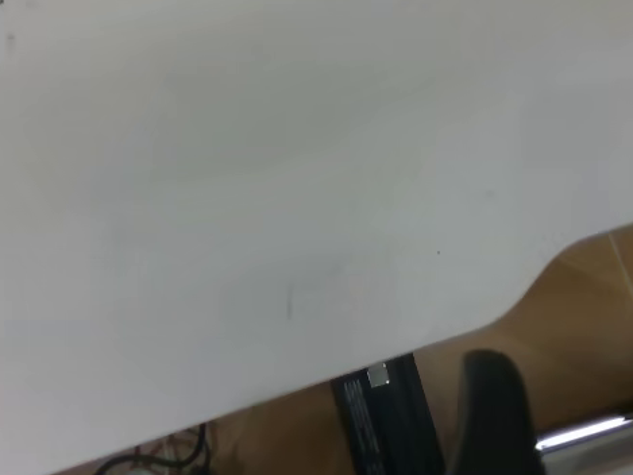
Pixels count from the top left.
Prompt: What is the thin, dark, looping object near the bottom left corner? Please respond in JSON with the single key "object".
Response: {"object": "cable"}

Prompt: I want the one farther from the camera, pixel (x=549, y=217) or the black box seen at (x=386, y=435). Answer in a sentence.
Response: From the camera's viewpoint, the farther of pixel (x=549, y=217) and the black box seen at (x=386, y=435) is the black box seen at (x=386, y=435).

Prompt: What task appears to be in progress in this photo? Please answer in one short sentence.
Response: No task is evident, as nothing is being held or handled.

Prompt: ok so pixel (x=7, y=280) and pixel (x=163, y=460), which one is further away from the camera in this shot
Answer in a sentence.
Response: As for pixel (x=7, y=280) and pixel (x=163, y=460), the farther away is pixel (x=163, y=460).

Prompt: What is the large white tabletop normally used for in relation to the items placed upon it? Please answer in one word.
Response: Support

